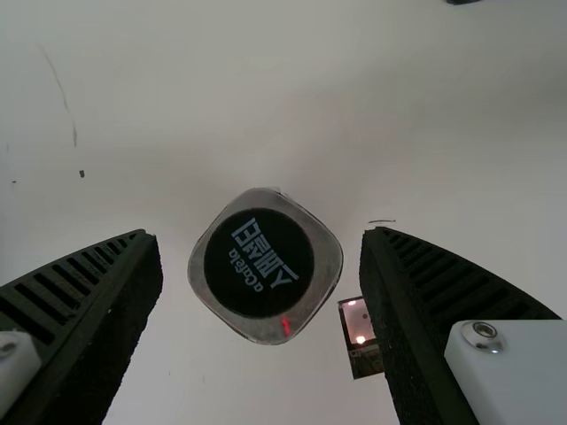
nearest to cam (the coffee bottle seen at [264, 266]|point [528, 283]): The coffee bottle seen at [264, 266]
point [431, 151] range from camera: 298 mm
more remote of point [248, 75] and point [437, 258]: Point [248, 75]
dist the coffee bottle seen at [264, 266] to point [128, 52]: 288 mm
